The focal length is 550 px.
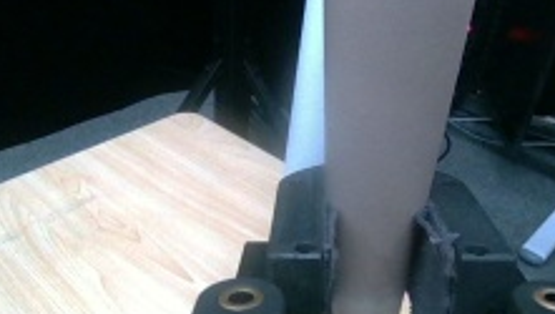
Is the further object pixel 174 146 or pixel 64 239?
pixel 174 146

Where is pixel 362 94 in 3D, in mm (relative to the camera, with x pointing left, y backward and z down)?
(-12, -73, -8)

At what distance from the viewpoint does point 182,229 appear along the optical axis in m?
0.522

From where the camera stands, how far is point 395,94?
0.237 feet

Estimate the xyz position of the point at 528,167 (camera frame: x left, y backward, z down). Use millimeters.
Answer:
(-851, -1794, 34)

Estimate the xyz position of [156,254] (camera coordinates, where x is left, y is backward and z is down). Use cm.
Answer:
(10.7, -49.2, 8.8)

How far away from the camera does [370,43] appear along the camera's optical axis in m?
0.069

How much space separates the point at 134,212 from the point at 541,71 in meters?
1.378

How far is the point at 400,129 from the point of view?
2.95 inches

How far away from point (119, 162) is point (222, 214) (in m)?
0.143

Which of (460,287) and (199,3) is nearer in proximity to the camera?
(460,287)

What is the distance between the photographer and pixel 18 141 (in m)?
1.542

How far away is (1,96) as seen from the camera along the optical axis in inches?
57.19

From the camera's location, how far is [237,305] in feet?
0.225

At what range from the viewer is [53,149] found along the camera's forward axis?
1.582 m

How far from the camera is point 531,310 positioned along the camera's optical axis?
65 mm

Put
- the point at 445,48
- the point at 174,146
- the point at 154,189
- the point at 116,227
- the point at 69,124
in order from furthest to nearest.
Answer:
the point at 69,124 → the point at 174,146 → the point at 154,189 → the point at 116,227 → the point at 445,48

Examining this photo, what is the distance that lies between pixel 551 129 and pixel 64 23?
5.488ft

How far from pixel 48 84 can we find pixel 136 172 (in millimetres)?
1076

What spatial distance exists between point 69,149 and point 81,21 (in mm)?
353

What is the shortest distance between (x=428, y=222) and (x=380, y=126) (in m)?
0.019

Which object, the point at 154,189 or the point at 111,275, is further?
the point at 154,189

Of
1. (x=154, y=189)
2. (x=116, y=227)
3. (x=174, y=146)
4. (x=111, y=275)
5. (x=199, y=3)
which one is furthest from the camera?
(x=199, y=3)
